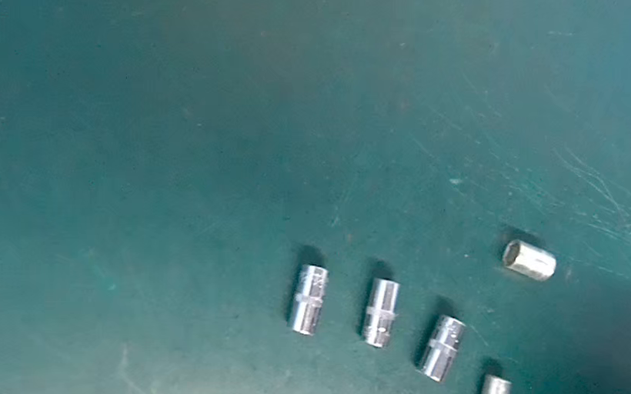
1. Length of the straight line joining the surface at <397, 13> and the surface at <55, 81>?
5.3 in
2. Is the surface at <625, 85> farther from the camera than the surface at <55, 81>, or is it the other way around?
The surface at <625, 85>
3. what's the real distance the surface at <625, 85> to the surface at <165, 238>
8.7 in
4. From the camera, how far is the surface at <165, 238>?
7.8 in
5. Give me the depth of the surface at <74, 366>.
7.5 in
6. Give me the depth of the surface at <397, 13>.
8.7 in
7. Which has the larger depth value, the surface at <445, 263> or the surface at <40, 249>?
The surface at <445, 263>
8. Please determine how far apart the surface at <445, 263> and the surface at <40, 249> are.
6.3 in
